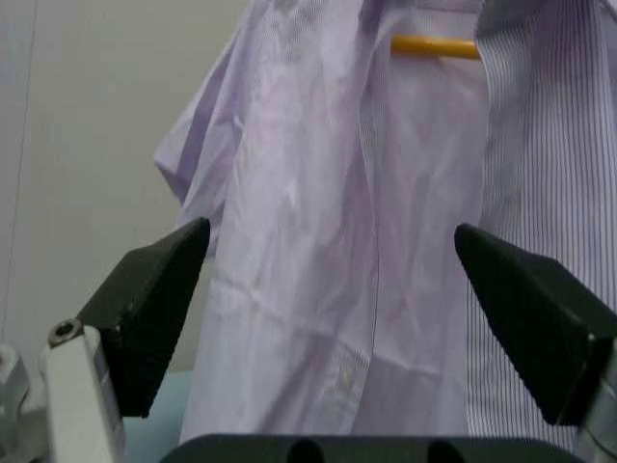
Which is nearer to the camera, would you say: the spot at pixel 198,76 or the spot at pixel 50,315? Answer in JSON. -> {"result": "spot at pixel 50,315"}
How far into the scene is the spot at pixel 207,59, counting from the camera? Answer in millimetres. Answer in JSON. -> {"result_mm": 602}
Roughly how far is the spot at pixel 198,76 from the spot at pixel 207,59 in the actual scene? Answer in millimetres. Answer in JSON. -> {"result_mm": 32}
